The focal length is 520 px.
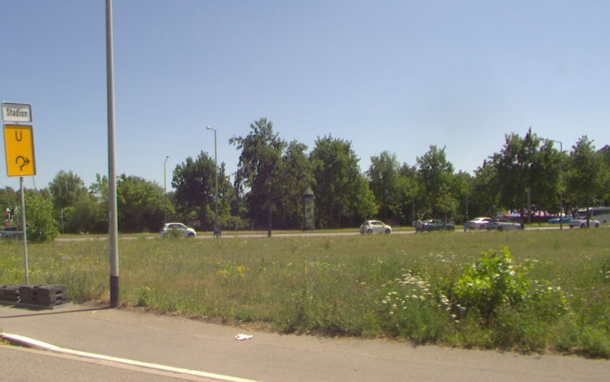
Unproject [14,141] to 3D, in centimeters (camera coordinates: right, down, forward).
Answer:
(-514, -87, 871)

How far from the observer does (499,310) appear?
686 centimetres

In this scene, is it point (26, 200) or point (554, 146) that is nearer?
point (26, 200)

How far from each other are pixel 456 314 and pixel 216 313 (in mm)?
3429

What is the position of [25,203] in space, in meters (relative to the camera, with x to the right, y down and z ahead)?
(-18.21, 0.70, 32.06)

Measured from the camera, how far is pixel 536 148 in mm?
59701

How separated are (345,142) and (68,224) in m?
42.1

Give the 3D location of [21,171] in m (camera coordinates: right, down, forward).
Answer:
(-5.09, -0.35, 8.84)

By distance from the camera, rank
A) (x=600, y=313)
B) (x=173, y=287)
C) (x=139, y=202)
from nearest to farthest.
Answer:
(x=600, y=313) < (x=173, y=287) < (x=139, y=202)

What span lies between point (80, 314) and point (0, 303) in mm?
2093

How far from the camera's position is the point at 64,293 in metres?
8.62

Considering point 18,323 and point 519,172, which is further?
point 519,172

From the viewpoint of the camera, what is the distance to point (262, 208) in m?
79.3

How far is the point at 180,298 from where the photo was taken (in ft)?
28.5

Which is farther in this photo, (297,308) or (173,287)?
(173,287)

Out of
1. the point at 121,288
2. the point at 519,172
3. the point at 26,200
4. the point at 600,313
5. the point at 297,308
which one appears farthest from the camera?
the point at 519,172

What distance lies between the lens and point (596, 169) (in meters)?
64.1

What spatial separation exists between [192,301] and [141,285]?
2.70 m

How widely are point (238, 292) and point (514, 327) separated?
4.48 metres

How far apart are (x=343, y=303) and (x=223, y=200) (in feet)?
223

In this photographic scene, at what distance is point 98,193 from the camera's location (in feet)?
231

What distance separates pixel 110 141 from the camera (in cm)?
863

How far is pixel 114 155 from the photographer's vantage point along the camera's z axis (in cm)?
863
